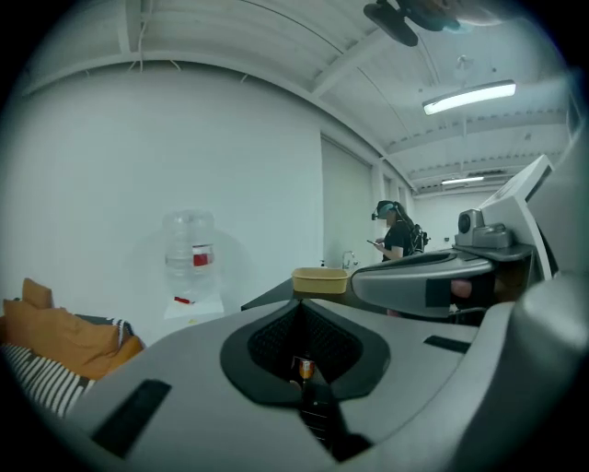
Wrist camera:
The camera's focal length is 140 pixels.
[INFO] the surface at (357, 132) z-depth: 164 centimeters
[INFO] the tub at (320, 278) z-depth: 37 centimeters
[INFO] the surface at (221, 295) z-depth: 84 centimeters
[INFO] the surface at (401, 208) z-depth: 110 centimeters
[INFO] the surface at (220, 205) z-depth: 85 centimeters
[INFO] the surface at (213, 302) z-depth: 62 centimeters
